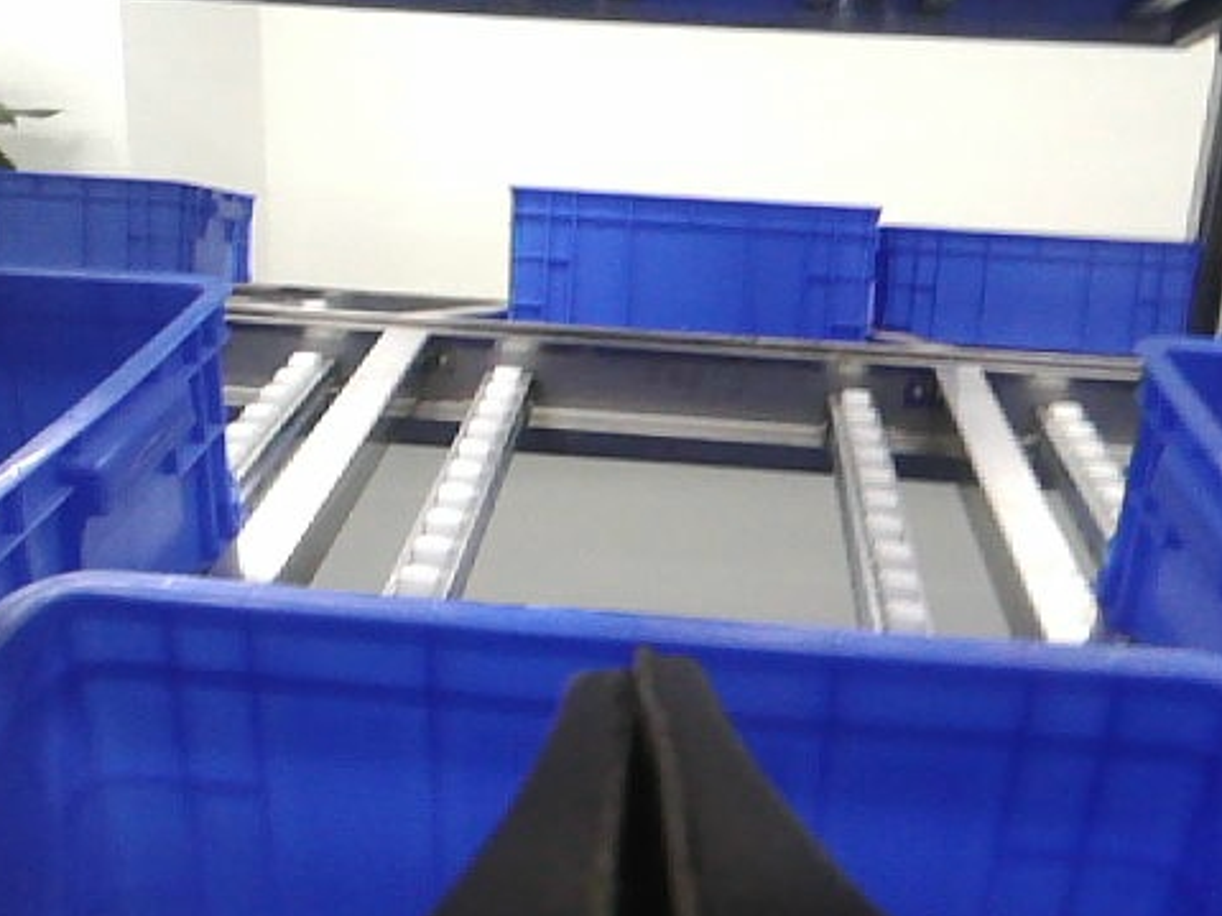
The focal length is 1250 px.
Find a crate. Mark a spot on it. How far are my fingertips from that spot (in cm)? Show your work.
Where the fingertips would meet: at (637, 759), depth ≈ 11.7 cm
Crate: at (616, 261), depth ≈ 130.7 cm
Ahead = object depth - fingertip depth = 130.7 - 11.7 = 119.0 cm
Right of the fingertips ≈ -1.5 cm
Down from the fingertips ≈ -19.8 cm
Total distance = √(ahead² + right² + down²) = √(119.0² + (-1.5)² + (-19.8)²) = 120.6 cm
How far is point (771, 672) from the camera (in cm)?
41.2
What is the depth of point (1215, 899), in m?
0.408
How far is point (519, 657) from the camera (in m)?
0.417
